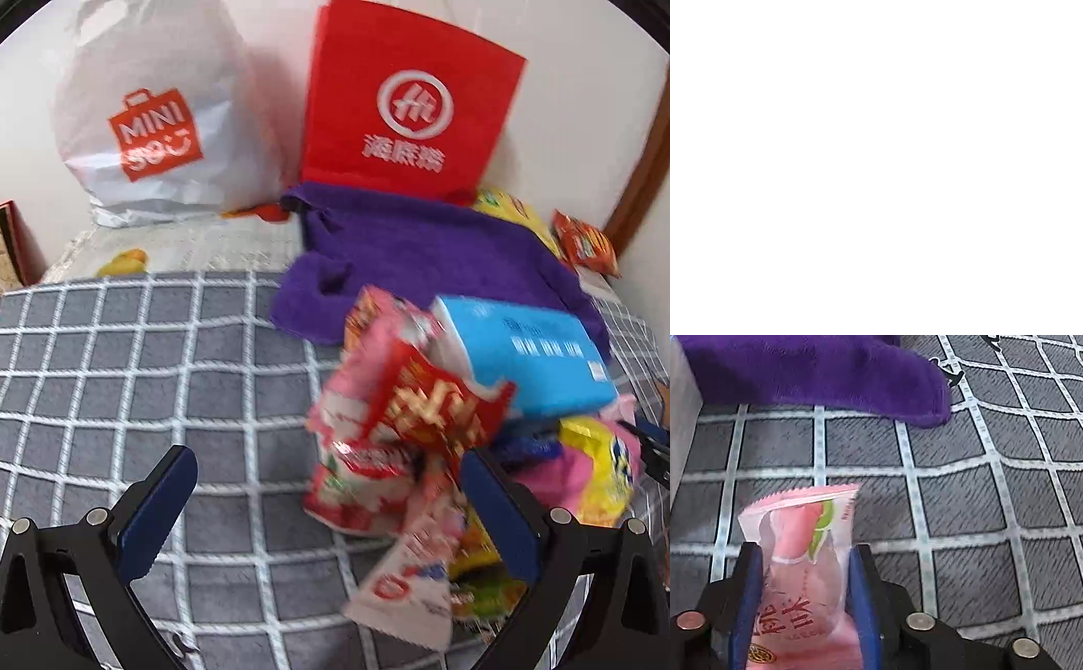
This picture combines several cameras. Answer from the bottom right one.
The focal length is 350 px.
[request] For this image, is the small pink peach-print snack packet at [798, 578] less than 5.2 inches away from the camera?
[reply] yes
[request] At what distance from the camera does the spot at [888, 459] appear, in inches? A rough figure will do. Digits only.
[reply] 7
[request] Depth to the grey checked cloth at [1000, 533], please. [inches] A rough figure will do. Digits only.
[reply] 6
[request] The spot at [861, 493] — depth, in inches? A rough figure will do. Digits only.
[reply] 6
